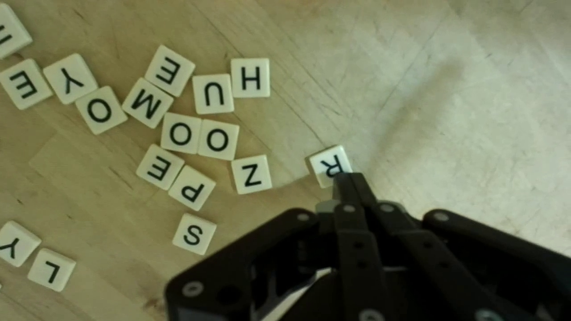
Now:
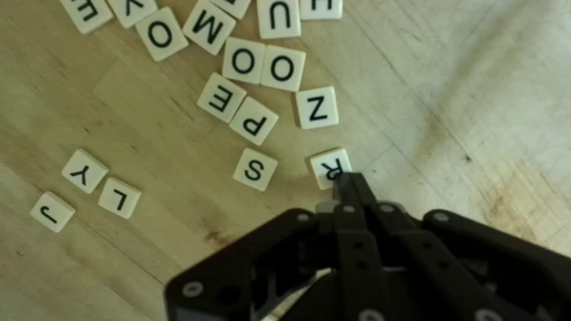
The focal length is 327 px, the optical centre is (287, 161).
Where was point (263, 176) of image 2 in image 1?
[203, 240]
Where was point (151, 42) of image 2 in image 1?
[90, 117]
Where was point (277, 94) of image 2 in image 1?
[214, 163]
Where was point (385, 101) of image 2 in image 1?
[314, 167]
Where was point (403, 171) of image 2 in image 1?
hidden
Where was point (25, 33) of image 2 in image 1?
out of view
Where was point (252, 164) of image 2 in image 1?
[191, 229]
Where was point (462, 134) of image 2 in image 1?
[384, 194]
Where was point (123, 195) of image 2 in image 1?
[55, 267]
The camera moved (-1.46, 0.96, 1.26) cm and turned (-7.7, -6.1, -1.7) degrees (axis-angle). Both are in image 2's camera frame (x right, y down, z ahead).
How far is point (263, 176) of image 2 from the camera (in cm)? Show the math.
Match in image 1: (203, 240)
Lens distortion: small
Without the rotation = (203, 240) rotated by (7.7, 6.1, 1.7) degrees = (239, 192)
Disparity in x = 239 - 263 = -24 px
Pixels from centre = 239 - 287 = -48 px
Depth = (focal length * move right - pixels from centre * move ahead) / disparity = (327 * (-1.46) - (-48) * 1.26) / (-24) = (-477.42 - (-60.48)) / (-24) = -416.94 / (-24) = 17.4 cm
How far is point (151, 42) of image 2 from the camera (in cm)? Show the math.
Match in image 1: (90, 117)
Lens distortion: small
Without the rotation = (90, 117) rotated by (7.7, 6.1, 1.7) degrees = (132, 70)
Disparity in y = 70 - 42 = 28 px
Pixels from centre = 70 - 161 = -91 px
Depth = (focal length * move down - pixels from centre * move ahead) / disparity = (327 * 0.96 - (-91) * 1.26) / 28 = (313.92 - (-114.66)) / 28 = 428.58 / 28 = 15.3 cm
